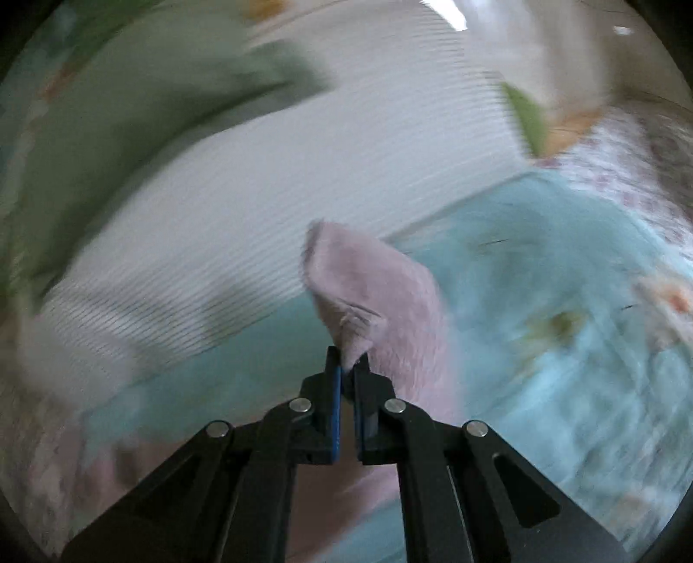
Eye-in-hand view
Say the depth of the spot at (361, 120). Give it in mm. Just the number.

255

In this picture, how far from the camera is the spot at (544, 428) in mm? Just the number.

122

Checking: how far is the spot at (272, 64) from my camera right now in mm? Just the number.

221

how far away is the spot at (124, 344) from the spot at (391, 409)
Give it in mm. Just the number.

463

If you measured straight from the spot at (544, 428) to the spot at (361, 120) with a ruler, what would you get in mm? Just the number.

329

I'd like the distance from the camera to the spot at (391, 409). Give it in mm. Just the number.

76

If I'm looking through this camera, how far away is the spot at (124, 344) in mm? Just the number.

328

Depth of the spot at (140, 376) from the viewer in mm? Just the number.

347

